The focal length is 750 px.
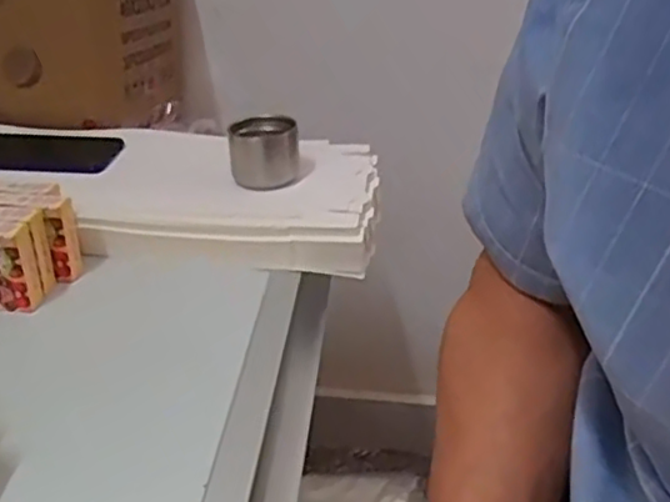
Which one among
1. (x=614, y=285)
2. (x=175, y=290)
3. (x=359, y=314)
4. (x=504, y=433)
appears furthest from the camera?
(x=359, y=314)

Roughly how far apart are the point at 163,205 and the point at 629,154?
48.2cm

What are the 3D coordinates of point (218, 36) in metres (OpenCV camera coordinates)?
(-0.171, -0.313, 1.089)

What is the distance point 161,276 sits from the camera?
622mm

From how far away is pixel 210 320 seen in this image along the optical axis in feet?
2.075

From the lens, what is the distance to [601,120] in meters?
0.259

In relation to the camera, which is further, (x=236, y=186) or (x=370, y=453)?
(x=370, y=453)

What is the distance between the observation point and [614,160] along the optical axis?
0.849 ft

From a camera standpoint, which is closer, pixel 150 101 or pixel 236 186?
pixel 236 186

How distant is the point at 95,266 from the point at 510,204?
0.383 m

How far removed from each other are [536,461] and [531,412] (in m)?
0.024

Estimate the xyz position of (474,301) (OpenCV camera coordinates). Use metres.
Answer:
(0.080, 0.029, 0.435)

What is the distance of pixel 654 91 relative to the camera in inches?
9.88

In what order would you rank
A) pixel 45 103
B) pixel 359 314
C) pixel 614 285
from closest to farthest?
pixel 614 285 < pixel 45 103 < pixel 359 314

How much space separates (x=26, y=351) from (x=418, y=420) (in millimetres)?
1013

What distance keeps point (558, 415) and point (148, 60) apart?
82.8 centimetres

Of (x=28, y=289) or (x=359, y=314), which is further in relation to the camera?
(x=359, y=314)

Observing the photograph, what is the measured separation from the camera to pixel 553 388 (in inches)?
15.40

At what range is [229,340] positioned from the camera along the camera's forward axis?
638 mm

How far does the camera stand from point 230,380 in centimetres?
64.9

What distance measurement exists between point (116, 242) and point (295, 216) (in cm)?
15.4

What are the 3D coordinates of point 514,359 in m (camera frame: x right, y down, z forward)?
(0.094, 0.057, 0.400)

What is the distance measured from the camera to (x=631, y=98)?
0.833 ft
